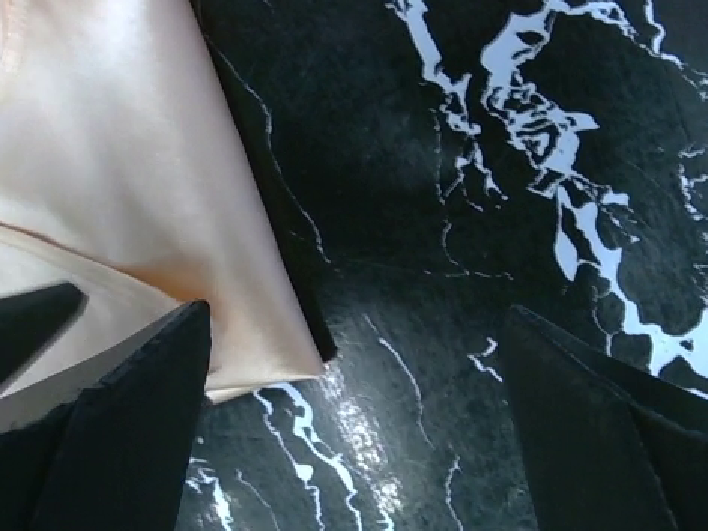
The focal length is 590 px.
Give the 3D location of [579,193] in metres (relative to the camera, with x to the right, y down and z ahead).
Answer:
(0.071, -0.023, 0.185)

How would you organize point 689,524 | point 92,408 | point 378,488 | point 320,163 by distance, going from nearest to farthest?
point 689,524 < point 92,408 < point 320,163 < point 378,488

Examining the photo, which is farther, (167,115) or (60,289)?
(167,115)

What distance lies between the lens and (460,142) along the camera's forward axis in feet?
0.622

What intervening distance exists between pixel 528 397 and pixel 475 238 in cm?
7.7

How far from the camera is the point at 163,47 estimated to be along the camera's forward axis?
202 millimetres

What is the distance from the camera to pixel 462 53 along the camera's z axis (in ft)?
0.603

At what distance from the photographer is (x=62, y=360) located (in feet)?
0.754

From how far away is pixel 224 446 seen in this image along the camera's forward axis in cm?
23.2

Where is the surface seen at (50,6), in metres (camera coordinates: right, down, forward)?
(-0.110, -0.094, 0.208)

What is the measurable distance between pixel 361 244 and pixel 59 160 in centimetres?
12.0

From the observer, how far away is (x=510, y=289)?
0.642 ft

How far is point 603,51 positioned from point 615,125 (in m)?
0.023

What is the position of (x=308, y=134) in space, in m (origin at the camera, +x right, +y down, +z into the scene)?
(-0.015, -0.045, 0.200)

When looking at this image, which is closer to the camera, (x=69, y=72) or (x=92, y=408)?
(x=92, y=408)

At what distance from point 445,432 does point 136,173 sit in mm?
146

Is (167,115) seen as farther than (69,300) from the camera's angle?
Yes

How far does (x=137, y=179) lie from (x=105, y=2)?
0.063 meters

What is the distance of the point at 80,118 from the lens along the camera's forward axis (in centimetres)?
21.5

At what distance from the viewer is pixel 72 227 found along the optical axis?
0.739 ft

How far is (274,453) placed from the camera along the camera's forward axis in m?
0.228

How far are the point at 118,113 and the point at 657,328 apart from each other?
199mm

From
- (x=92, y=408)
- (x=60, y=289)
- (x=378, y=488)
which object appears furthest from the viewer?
(x=378, y=488)
